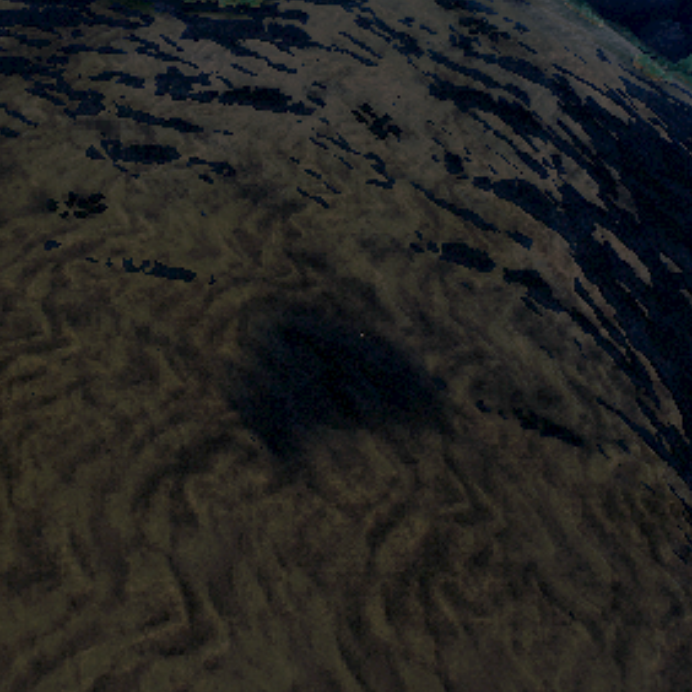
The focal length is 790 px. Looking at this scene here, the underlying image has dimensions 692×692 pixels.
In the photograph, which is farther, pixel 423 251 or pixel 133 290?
pixel 423 251

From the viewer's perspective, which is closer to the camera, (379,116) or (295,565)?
(295,565)

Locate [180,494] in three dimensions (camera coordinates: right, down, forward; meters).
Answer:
(-0.93, 0.78, 4.47)

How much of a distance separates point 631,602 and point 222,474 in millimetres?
2499

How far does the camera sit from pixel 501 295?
23.2 ft

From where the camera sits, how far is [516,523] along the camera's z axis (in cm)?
533

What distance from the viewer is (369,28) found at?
32.9 ft

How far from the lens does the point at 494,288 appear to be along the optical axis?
711 cm

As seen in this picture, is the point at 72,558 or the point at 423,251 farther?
the point at 423,251

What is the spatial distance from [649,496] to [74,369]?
3.99 meters

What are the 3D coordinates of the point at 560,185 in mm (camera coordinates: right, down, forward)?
(2355, -1865, 9179)

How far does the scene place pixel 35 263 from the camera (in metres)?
5.46

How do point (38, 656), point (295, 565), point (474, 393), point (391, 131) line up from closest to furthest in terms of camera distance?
point (38, 656)
point (295, 565)
point (474, 393)
point (391, 131)

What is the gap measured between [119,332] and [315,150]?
11.0ft

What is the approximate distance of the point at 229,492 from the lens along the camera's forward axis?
4596 mm

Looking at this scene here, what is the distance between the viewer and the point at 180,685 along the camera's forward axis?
3.74m

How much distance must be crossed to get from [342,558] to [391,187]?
4031 mm

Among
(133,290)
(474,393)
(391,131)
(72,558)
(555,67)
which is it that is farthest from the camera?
(555,67)

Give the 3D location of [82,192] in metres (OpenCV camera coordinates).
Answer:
(-2.24, -1.28, 6.30)

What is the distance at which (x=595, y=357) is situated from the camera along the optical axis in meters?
7.32

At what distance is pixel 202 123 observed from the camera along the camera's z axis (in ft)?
24.9

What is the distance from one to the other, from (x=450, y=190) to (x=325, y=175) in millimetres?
1348

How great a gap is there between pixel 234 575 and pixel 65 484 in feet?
3.26
